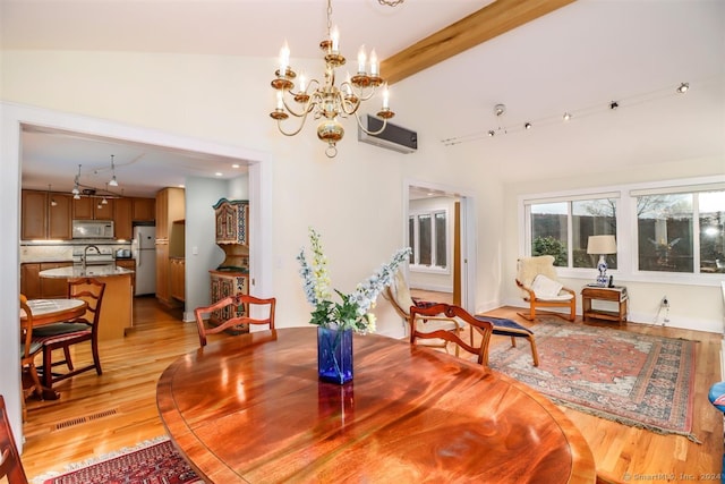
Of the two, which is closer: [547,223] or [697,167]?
[697,167]

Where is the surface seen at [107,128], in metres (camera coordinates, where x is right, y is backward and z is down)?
(-1.69, -2.24, -0.75)

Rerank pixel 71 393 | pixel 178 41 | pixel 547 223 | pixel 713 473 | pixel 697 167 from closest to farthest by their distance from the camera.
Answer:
pixel 713 473 < pixel 178 41 < pixel 71 393 < pixel 697 167 < pixel 547 223

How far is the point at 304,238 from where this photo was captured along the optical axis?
10.8ft

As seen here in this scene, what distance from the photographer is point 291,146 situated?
126 inches

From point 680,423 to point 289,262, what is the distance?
3.20 m

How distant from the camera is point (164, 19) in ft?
6.77

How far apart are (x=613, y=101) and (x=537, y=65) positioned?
44.9 inches

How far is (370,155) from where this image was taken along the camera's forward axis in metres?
3.94

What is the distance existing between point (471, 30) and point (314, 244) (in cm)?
235

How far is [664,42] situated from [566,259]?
12.7 ft

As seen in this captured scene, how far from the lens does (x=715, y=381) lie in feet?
10.0

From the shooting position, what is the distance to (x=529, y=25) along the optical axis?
2936 mm

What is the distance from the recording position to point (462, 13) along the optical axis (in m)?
2.62

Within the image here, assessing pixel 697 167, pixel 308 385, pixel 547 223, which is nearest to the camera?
pixel 308 385

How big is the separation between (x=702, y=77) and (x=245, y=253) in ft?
18.4

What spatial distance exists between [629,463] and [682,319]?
4.25 m

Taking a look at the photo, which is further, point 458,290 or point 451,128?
point 458,290

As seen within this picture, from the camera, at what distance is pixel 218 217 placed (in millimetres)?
5094

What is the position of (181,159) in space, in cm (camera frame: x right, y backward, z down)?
(-234, -438, -107)

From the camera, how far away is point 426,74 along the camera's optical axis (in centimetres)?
377

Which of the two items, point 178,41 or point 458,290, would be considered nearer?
point 178,41

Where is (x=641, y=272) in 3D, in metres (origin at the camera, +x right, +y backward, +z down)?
(4.38, -5.30, 0.48)
